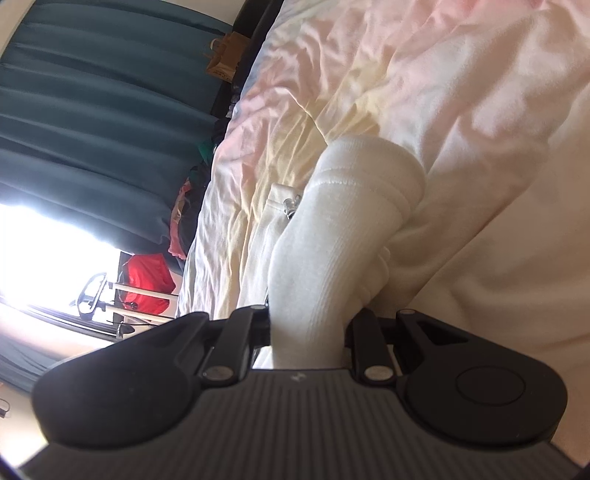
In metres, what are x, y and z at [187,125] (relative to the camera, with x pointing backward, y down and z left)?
(-1.496, -0.630, 0.685)

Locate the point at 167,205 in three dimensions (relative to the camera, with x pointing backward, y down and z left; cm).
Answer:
(-152.8, -14.3, 80.2)

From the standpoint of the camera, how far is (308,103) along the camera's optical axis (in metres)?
0.339

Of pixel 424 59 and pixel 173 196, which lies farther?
pixel 173 196

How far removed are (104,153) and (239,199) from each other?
141.2 centimetres

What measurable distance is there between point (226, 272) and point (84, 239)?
1.697 meters

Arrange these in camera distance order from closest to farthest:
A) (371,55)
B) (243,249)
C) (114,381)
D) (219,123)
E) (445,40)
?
1. (114,381)
2. (445,40)
3. (371,55)
4. (243,249)
5. (219,123)

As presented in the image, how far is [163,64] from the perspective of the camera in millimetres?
1353

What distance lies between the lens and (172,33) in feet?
4.331

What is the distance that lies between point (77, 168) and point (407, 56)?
1.776 metres

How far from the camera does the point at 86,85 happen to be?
1.135 m

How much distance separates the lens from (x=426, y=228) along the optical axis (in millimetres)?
146

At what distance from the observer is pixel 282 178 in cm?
33.7

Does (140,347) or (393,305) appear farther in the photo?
(393,305)

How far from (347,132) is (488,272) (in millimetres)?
187

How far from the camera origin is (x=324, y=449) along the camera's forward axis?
0.036 m

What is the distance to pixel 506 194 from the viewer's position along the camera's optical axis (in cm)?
10.8

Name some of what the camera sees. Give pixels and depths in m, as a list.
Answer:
- bedspread (405,92): 0.182 m
